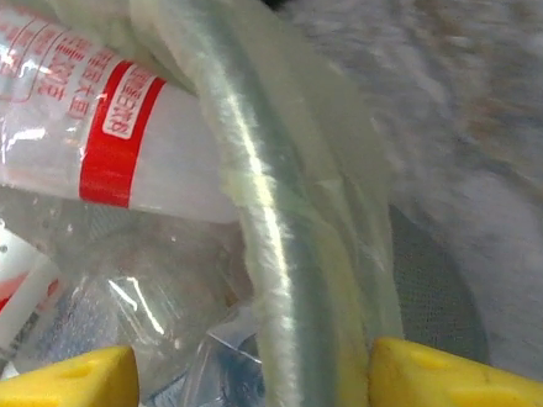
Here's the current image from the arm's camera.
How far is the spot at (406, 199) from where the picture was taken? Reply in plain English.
I'd say 34.3 cm.

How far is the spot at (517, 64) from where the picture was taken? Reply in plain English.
I'd say 32.1 cm.

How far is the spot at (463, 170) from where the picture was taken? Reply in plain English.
I'd say 32.7 cm.

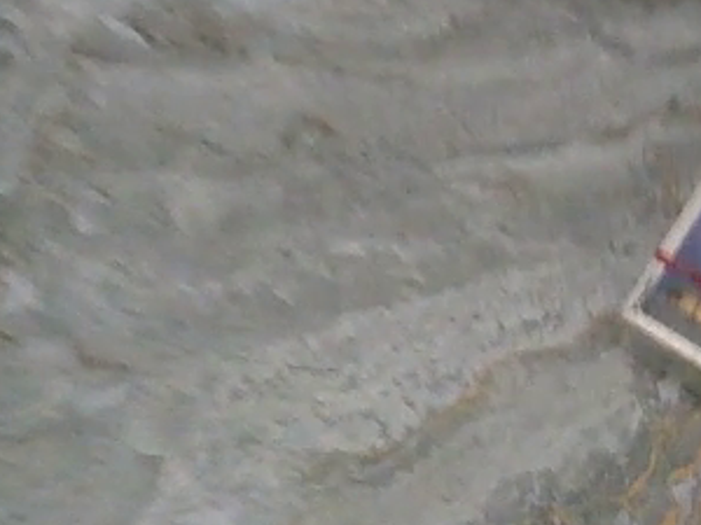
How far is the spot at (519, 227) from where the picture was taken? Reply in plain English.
I'd say 24.1 cm.

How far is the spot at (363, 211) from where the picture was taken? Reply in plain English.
I'd say 25.0 cm.

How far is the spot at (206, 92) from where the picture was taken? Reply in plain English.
I'd say 27.0 cm.

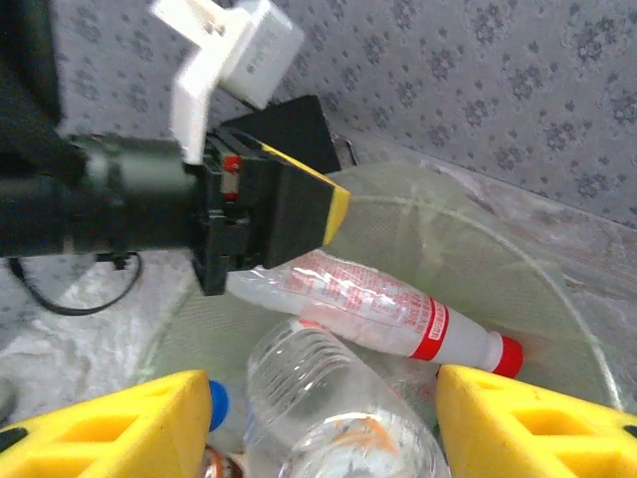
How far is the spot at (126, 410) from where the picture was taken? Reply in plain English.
I'd say 7.1 cm.

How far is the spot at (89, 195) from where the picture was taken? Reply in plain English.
I'd say 16.0 cm.

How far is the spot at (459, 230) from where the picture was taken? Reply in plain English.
I'd say 25.1 cm.

